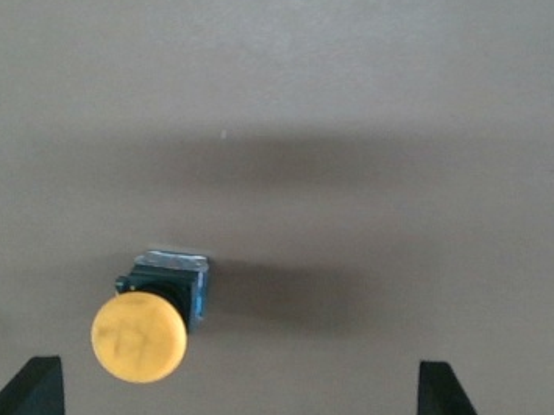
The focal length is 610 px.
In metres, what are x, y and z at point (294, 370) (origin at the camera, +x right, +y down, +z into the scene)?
(0.009, 0.089, 0.339)

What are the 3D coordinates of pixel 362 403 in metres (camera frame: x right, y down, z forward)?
(0.047, 0.107, 0.341)

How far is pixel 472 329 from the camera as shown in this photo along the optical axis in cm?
33.0

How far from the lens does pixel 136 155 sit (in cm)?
31.7

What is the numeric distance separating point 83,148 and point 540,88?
9.41 inches

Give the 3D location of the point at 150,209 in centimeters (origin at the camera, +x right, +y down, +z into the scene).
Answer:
(-6.7, 0.1, 32.3)

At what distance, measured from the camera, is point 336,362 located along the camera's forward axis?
1.104 ft

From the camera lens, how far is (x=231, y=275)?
1.078 feet

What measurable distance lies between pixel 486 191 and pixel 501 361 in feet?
0.311

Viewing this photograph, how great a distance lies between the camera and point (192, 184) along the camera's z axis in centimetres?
31.9

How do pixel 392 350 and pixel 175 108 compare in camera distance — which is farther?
pixel 392 350

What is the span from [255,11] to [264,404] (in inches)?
8.37

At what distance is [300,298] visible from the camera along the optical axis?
0.330 meters

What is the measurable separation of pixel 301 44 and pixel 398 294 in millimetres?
142

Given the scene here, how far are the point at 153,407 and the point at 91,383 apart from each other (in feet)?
0.122

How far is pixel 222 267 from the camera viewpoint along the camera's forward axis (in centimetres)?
32.8

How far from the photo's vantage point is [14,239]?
0.329 m

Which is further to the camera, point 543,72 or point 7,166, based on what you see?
point 7,166

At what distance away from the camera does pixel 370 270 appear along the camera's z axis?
32.5 cm

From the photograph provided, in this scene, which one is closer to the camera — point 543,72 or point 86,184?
point 543,72

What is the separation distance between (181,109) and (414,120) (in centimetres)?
12.0
